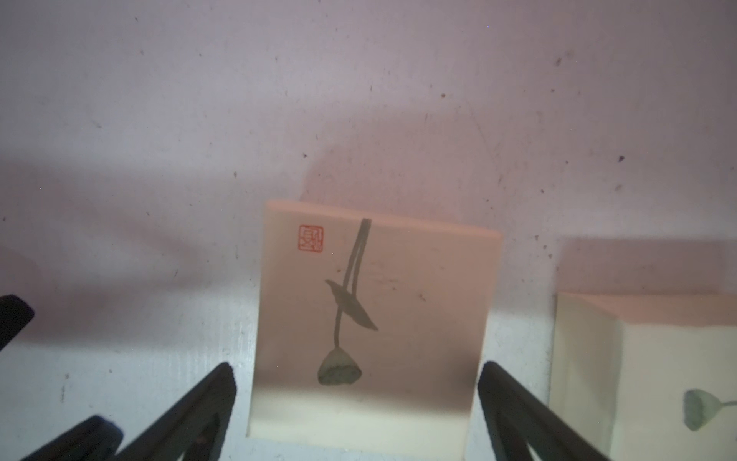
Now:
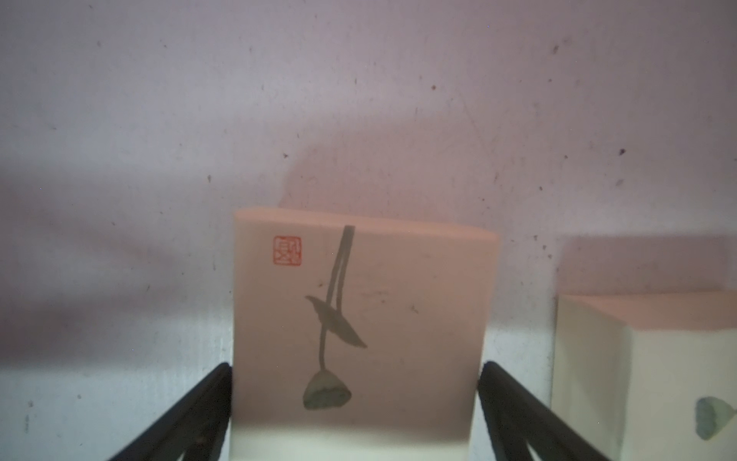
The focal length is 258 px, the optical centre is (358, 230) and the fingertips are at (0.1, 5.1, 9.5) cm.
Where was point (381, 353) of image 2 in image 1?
[390, 336]
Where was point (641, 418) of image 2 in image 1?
[632, 404]
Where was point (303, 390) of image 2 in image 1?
[319, 366]
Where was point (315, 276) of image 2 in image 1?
[334, 262]
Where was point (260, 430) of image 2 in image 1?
[278, 398]
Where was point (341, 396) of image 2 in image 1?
[353, 374]
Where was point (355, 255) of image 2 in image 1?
[370, 245]
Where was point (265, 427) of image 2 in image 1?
[282, 395]
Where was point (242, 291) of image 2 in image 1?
[269, 272]
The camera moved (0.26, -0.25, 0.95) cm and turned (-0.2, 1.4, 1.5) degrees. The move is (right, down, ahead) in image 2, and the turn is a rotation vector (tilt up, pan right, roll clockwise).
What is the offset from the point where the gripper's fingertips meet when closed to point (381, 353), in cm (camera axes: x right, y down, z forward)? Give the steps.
Match in image 1: (390, 336)
Lens distortion: small
With the camera's turn undone = (390, 336) rotated by (0.2, -1.4, -1.5) degrees = (386, 334)
Parallax in y = 334 - 353 = -19 px
Pixels from centre = 334 - 230 = 104 px
Depth = (focal length * move down - pixels from centre * move ahead) / parallax = (258 * (-0.25) - 104 * 0.95) / (-19) = (-64.5 - 98.8) / (-19) = -163.3 / (-19) = 8.6 cm
Right of the camera: about 0.8 cm
Down from the camera: about 3.8 cm
Offset = (right, down, depth) - fingertips = (0.8, 3.8, 8.6) - (0.1, 5.1, 9.5) = (0.7, -1.3, -0.9) cm
Is that point where the fingertips would close? maybe
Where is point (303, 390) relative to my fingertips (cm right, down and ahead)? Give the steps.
Match in image 1: (319, 366)
Lens distortion: small
With the camera's turn undone = (319, 366) rotated by (0.2, -1.4, -1.5) degrees = (316, 366)
Parallax in y = 366 - 390 = -24 px
Pixels from centre = 366 - 230 = 136 px
Depth = (focal length * move down - pixels from centre * move ahead) / parallax = (258 * (-0.25) - 136 * 0.95) / (-24) = (-64.5 - 129.2) / (-24) = -193.7 / (-24) = 8.1 cm
Right of the camera: about -1.7 cm
Down from the camera: about 4.7 cm
Offset = (right, down, depth) - fingertips = (-1.7, 4.7, 8.1) - (0.1, 5.1, 9.5) = (-1.8, -0.4, -1.4) cm
Is that point where the fingertips would close? yes
